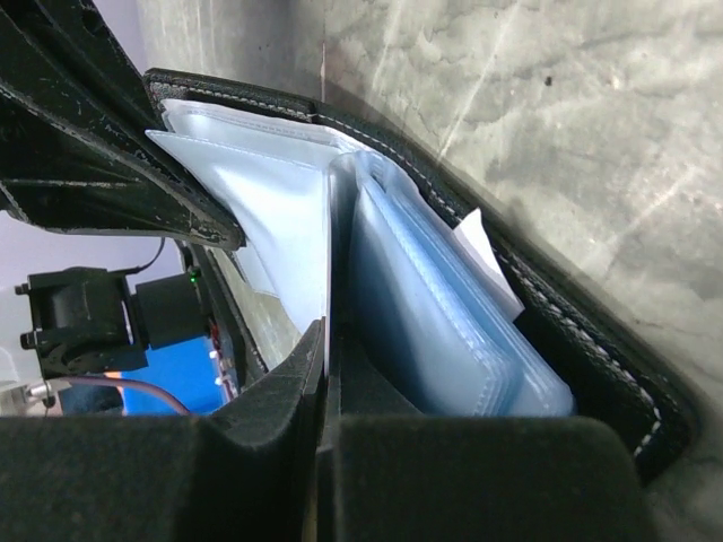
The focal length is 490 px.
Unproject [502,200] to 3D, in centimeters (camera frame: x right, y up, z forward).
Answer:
(2.4, 1.2, 8.5)

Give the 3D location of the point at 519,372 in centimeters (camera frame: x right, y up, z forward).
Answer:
(2.4, -1.6, 7.6)

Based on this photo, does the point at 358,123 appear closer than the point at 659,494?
No

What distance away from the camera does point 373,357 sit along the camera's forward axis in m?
0.117

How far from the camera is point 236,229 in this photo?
0.172 meters

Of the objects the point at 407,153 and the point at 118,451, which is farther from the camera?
the point at 407,153

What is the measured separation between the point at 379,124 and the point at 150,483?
10.0cm

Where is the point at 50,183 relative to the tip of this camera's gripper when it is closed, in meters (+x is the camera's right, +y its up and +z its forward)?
(-0.100, 0.048, 0.018)

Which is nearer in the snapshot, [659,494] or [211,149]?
[659,494]

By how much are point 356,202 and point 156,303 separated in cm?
36.1

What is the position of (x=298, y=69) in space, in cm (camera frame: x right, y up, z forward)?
(-2.0, 6.3, 15.3)

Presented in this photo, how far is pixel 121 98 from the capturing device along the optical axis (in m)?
0.153

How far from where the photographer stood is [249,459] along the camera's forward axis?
42mm

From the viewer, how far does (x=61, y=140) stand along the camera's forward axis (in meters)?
0.161

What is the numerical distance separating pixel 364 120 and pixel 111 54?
0.096 meters

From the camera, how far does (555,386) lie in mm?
72

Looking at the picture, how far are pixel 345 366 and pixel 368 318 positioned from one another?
0.049 feet

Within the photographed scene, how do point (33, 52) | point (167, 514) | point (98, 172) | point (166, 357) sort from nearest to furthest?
point (167, 514) < point (33, 52) < point (98, 172) < point (166, 357)

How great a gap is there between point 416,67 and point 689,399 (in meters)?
0.074

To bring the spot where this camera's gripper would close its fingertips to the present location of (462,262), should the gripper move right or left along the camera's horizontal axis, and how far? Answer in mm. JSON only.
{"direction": "right", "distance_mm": 27}

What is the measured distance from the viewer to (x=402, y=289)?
9.9cm

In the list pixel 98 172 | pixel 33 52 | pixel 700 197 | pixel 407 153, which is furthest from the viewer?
pixel 98 172

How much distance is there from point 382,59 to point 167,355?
587 millimetres

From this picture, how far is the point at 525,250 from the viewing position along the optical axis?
0.083 metres

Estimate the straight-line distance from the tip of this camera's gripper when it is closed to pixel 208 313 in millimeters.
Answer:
317

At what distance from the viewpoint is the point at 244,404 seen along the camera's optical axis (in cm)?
8.3

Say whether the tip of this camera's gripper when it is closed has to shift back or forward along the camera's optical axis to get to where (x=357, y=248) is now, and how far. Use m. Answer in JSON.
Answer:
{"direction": "back", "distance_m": 0.035}
